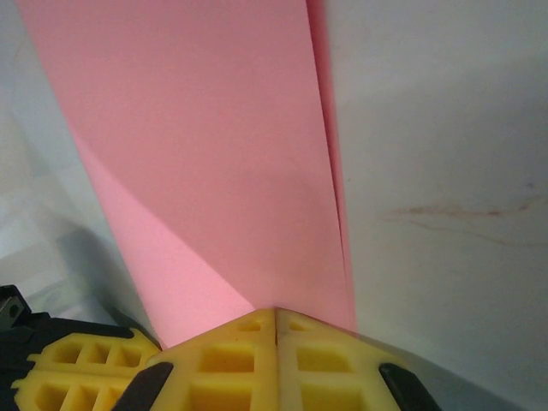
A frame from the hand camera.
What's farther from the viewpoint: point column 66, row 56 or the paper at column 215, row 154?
point column 66, row 56
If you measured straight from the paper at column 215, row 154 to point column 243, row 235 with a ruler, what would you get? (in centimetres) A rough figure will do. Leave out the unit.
2
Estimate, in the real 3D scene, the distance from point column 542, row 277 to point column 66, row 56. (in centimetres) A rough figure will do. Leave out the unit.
14
